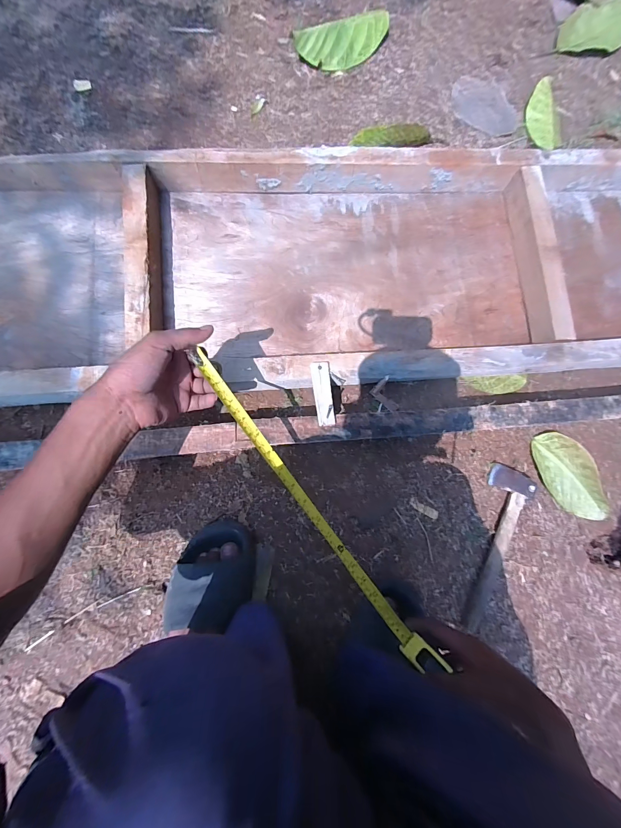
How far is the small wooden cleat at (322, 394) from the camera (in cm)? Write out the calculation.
Edges: (319, 362), (326, 426)
Physical size ≈ 9.6 cm
Size in the image = sqrt((326 - 319)^2 + (426 - 362)^2) = 64 px
Focal length ≈ 330 px
Distance from the camera = focal length * physical size / size in the image = 330 * 9.6 / 64 = 49.5 cm
